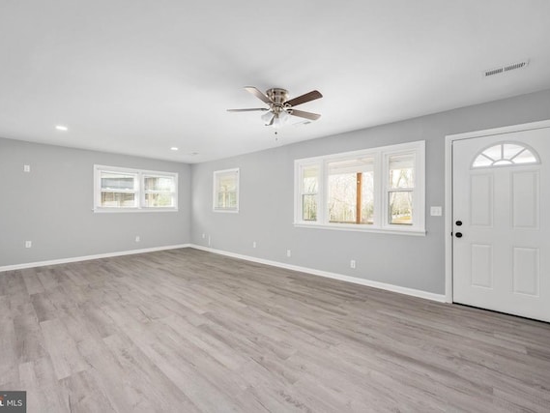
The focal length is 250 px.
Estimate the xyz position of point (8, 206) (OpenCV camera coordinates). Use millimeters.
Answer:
(-5315, 0, 4920)

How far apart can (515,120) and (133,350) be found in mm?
4847

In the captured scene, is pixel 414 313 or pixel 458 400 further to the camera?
pixel 414 313

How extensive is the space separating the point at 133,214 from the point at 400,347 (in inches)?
263

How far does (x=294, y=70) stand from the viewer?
2488 mm

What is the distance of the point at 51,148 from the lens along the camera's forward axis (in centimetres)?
543

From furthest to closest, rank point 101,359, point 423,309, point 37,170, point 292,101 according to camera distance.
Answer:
point 37,170 > point 423,309 > point 292,101 > point 101,359

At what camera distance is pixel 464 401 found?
5.74 ft

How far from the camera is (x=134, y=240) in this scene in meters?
6.73

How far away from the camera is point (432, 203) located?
368cm

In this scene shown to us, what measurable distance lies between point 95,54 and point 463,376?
13.3ft

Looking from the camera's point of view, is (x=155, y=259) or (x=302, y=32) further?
(x=155, y=259)

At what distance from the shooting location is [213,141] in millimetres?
5202

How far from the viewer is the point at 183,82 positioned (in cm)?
272

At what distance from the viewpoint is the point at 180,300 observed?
350 cm

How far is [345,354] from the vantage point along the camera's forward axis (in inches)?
89.8

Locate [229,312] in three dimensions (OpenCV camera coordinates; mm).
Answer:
(-564, 1308, 3113)

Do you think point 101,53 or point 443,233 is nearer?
point 101,53

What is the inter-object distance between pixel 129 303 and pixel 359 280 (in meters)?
3.52

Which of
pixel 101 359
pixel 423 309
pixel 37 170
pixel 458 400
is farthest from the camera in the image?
pixel 37 170

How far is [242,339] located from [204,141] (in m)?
3.93

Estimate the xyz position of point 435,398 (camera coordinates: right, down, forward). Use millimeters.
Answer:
(1100, 1316, 1778)

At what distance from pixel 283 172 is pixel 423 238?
2.92 metres
